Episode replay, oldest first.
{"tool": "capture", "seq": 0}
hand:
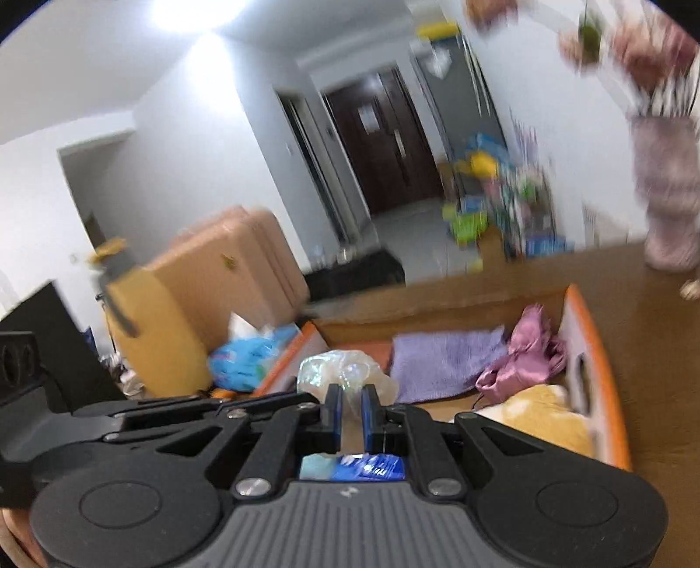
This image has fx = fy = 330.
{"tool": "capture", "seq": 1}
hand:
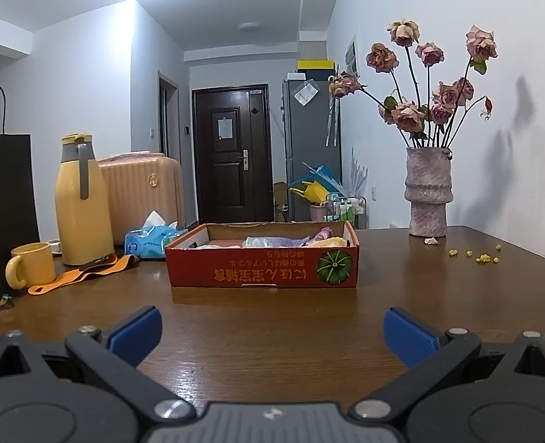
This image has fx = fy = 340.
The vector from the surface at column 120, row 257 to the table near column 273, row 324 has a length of 0.50 m.
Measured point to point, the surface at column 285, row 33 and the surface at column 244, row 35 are 0.56 m apart.
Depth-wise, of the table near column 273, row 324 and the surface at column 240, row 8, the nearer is the table near column 273, row 324.
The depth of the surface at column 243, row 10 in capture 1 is 3.36 m.
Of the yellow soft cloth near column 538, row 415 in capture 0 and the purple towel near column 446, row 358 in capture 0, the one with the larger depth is the purple towel.
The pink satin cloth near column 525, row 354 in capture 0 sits 0.27 m from the camera.
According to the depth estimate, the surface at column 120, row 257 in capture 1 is 0.77 m from the camera.
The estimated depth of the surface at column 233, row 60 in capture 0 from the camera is 2.18 m.
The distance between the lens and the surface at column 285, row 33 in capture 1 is 4.14 m.
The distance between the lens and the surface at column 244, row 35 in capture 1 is 4.18 m.
